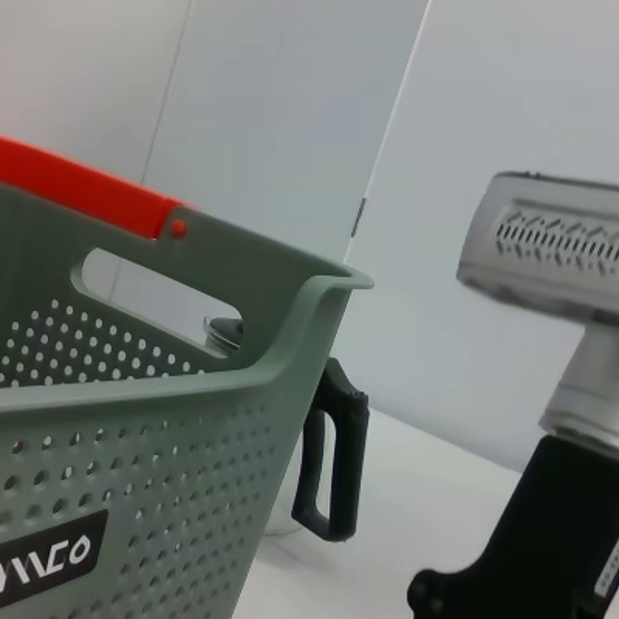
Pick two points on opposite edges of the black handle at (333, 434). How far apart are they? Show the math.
Real size: about 10.4 cm
Edge pixels: (322, 538), (341, 368)
Apparent size = sqrt((341 - 322)^2 + (538 - 368)^2) = 171 px
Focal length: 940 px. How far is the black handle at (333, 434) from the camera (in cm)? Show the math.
Depth = focal length * real size / apparent size = 940 * 10.4 / 171 = 57.2 cm
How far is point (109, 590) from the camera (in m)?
0.308
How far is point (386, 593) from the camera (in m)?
0.569
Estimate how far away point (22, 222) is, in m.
0.506
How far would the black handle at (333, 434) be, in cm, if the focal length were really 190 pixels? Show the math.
Depth = focal length * real size / apparent size = 190 * 10.4 / 171 = 11.6 cm
